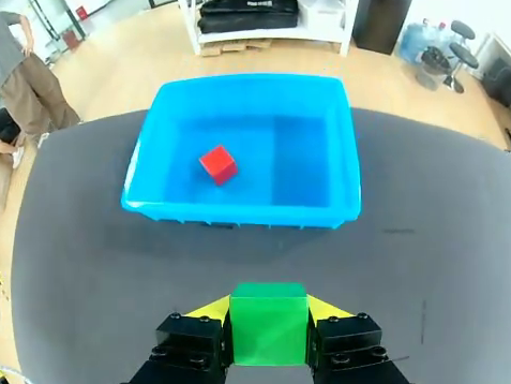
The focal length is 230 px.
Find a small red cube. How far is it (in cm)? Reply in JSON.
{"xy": [216, 162], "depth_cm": 23.7}
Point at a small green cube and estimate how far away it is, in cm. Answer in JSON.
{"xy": [269, 326], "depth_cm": 9.2}
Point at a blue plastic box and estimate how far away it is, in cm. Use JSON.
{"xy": [241, 208], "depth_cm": 18.3}
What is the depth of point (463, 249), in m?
0.240
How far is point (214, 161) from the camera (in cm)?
23.8
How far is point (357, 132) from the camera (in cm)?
28.6
